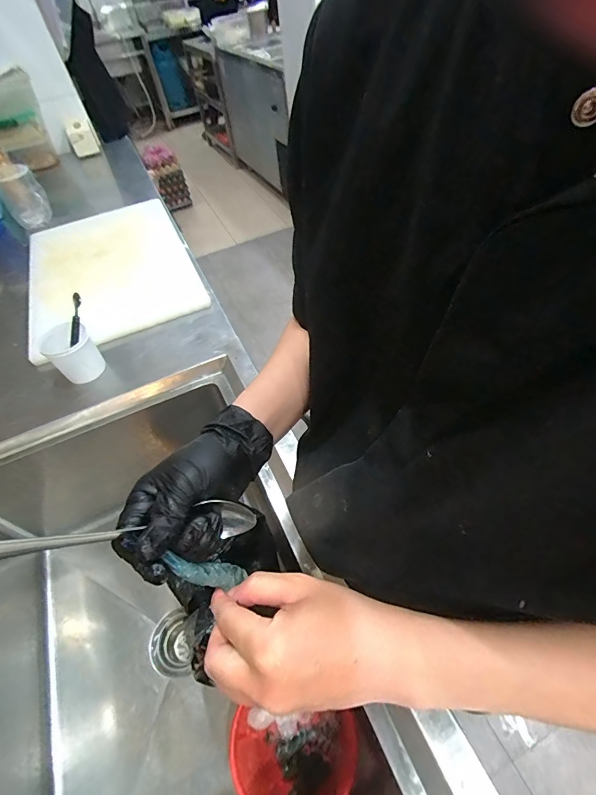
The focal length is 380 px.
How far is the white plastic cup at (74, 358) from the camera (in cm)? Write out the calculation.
Edge pixels: (54, 327), (89, 382)
Physical size ≈ 13.0 cm
Size in the image = sqrt((89 - 54)^2 + (382 - 327)^2) = 65 px
Distance = focal length * physical size / size in the image = 380 * 13.0 / 65 = 76.0 cm
